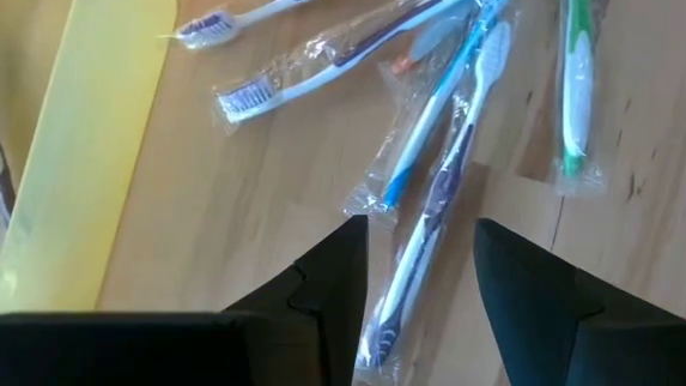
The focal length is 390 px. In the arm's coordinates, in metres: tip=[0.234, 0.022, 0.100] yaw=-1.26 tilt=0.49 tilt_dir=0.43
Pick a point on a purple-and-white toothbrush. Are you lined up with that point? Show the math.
Purple-and-white toothbrush: pixel (414, 272)
Spot straight below the gripper: (418, 235)
Offset right in the image ≈ -0.002 m
Offset up in the image ≈ -0.018 m
Image right, in the arm's axes = (cos(yaw), sin(yaw)) = (cos(-1.26), sin(-1.26)) = (0.306, -0.952)
Image up, in the arm's axes = (-sin(yaw), cos(yaw)) = (0.952, 0.306)
Move = offset right · image right + offset up · image up = -0.002 · (0.306, -0.952) + (-0.018) · (0.952, 0.306) = (-0.018, -0.004) m
Target = tip + move = (0.234, 0.022) + (-0.018, -0.004) = (0.216, 0.018) m
Length of the move = √((-0.018)² + (-0.004)²) = 0.018 m
Lined up (within 0.02 m)? 0.018 < 0.02, so yes
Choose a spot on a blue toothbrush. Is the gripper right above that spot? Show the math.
Blue toothbrush: pixel (420, 133)
Spot straight below the gripper: (418, 235)
Offset right in the image ≈ 0.002 m
Offset up in the image ≈ 0.050 m
Image right, in the arm's axes = (cos(yaw), sin(yaw)) = (cos(-1.26), sin(-1.26)) = (0.306, -0.952)
Image up, in the arm's axes = (-sin(yaw), cos(yaw)) = (0.952, 0.306)
Move = offset right · image right + offset up · image up = 0.002 · (0.306, -0.952) + 0.050 · (0.952, 0.306) = (0.048, 0.013) m
Target = tip + move = (0.234, 0.022) + (0.048, 0.013) = (0.282, 0.035) m
Length of the move = √(0.048² + 0.013²) = 0.050 m
Lined up (within 0.02 m)? 0.050 ≥ 0.02, so no
